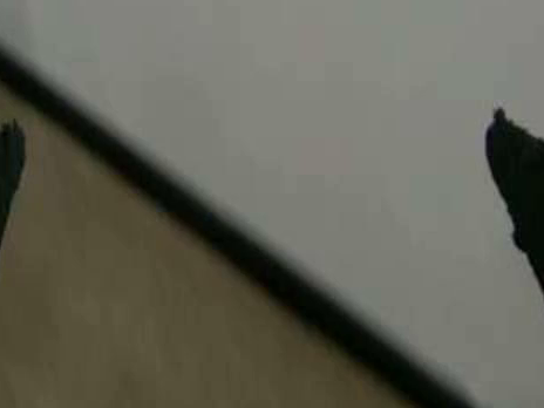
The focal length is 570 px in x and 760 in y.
**Question:** Looking at this photo, what's the depth of point (74, 355)? [m] Reply in plain English.
**Answer:** Looking through the camera, point (74, 355) is about 0.62m away.

**Question:** Along the viewing direction, how far away is point (83, 56)? [m] Reply in plain English.
**Answer:** From where the picture was taken, point (83, 56) is about 0.73m away.

**Question:** I'd like to know which is nearer the camera: point (149, 280) or point (462, 375). Reply in plain English.
**Answer:** From the camera's viewpoint, the closer of point (149, 280) and point (462, 375) is point (462, 375).

**Question:** Is it more than 1.3m from the camera to point (177, 129)?
**Answer:** no

**Question:** Point (100, 382) — depth? [m] Reply in plain English.
**Answer:** From the viewpoint of this photo, point (100, 382) is 0.62m away.

